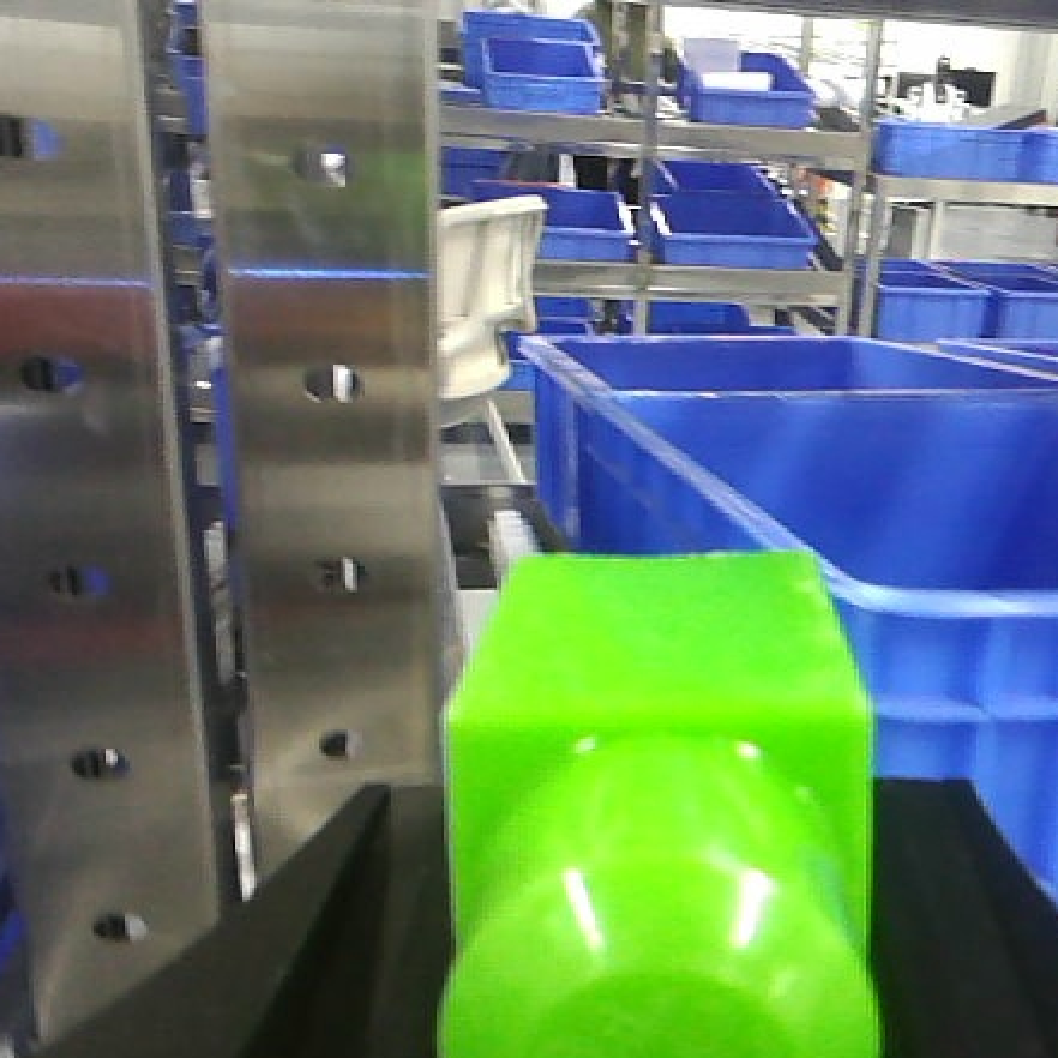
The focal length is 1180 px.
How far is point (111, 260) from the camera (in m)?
0.255
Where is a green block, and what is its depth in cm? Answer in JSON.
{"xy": [658, 718], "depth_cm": 9.0}
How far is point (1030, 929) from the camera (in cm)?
9.1
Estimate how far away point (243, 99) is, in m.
0.256
